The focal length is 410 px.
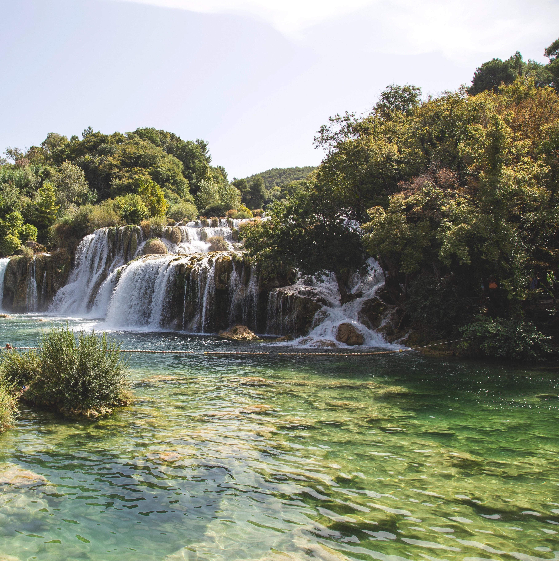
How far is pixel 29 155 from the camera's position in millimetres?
63969

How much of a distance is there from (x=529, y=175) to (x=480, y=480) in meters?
10.7

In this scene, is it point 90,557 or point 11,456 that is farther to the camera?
point 11,456

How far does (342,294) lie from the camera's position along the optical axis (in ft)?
64.6

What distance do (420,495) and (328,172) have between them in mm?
15954

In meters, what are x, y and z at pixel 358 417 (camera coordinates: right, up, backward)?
(1.39, -2.41, -7.23)

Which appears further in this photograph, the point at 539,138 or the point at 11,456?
the point at 539,138

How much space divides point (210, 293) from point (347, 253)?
7169 millimetres

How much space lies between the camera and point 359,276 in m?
21.8

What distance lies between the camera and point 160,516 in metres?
3.96

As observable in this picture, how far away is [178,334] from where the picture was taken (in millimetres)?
19484

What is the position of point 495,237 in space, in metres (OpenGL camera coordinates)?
(6.45, 1.28, -12.31)

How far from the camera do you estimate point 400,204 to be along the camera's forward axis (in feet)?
48.6

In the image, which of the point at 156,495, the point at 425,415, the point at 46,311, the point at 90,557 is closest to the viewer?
the point at 90,557

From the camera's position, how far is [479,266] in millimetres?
14219

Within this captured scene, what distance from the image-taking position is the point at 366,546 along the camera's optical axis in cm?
349

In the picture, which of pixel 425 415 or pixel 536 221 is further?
pixel 536 221

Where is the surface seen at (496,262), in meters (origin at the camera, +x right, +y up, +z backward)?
(6.84, 0.55, -12.98)

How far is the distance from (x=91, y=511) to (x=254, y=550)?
173 centimetres

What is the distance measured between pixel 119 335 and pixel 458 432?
50.7 feet

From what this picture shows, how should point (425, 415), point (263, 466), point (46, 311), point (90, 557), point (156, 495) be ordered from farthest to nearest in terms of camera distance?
1. point (46, 311)
2. point (425, 415)
3. point (263, 466)
4. point (156, 495)
5. point (90, 557)

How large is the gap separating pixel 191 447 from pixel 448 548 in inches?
135

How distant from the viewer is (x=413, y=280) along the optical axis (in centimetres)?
1667
